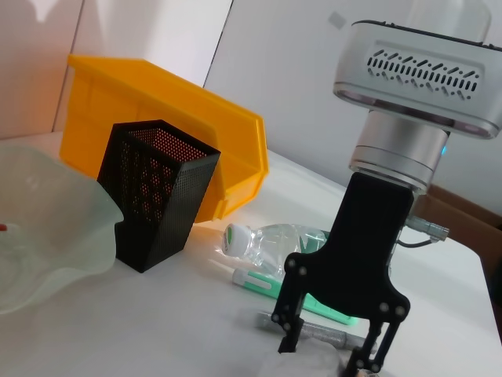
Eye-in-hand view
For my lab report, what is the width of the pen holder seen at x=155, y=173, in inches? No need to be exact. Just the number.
4
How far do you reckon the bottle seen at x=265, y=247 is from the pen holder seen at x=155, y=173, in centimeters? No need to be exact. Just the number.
14
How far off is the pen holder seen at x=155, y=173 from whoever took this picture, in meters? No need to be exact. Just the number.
0.38
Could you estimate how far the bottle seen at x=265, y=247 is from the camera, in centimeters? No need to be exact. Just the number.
46
